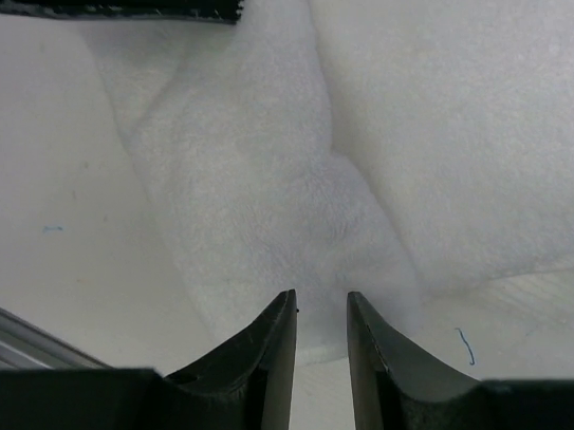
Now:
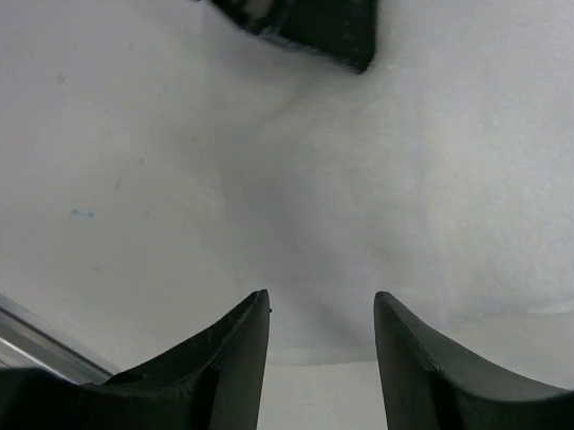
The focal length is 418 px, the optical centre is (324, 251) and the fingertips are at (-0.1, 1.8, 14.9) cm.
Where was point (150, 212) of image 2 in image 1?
[107, 217]
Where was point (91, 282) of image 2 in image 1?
[77, 292]
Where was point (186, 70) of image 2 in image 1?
[89, 64]
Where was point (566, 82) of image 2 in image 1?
out of view
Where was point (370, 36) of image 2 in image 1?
out of view
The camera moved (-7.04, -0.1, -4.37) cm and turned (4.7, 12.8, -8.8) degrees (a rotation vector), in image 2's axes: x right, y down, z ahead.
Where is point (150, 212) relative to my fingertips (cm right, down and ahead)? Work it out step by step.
Same point in image 1: (107, 217)
Lens distortion: small
With the camera's turn undone = (107, 217) rotated by (-4.7, -12.8, 8.8) degrees = (-20, 203)
Parallax in x = -20 - 150 = -170 px
Pixels from centre = -20 - 324 = -344 px
Depth = (focal length * move right - pixels from centre * move ahead) / parallax = (418 * (-7.04) - (-344) * (-4.37)) / (-170) = (-2942.72 - 1503.28) / (-170) = -4446 / (-170) = 26.2 cm
Right of the camera: about -11.0 cm
Down from the camera: about -2.5 cm
From the fingertips = (right, down, depth) - fingertips = (-11.0, -2.5, 26.2) - (-0.1, 1.8, 14.9) = (-10.9, -4.3, 11.3) cm
If I closed now, would that point be between the fingertips? no
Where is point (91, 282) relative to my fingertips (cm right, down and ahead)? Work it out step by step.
Same point in image 1: (77, 292)
Lens distortion: small
With the camera's turn undone = (77, 292) rotated by (-4.7, -12.8, 8.8) degrees = (-81, 284)
Parallax in x = -81 - 91 = -172 px
Pixels from centre = -81 - 324 = -405 px
Depth = (focal length * move right - pixels from centre * move ahead) / parallax = (418 * (-7.04) - (-405) * (-4.37)) / (-172) = (-2942.72 - 1769.85) / (-172) = -4712.57 / (-172) = 27.4 cm
Right of the camera: about -15.5 cm
Down from the camera: about 2.0 cm
From the fingertips = (right, down, depth) - fingertips = (-15.5, 2.0, 27.4) - (-0.1, 1.8, 14.9) = (-15.4, 0.2, 12.5) cm
If I closed now, would that point be between the fingertips? no
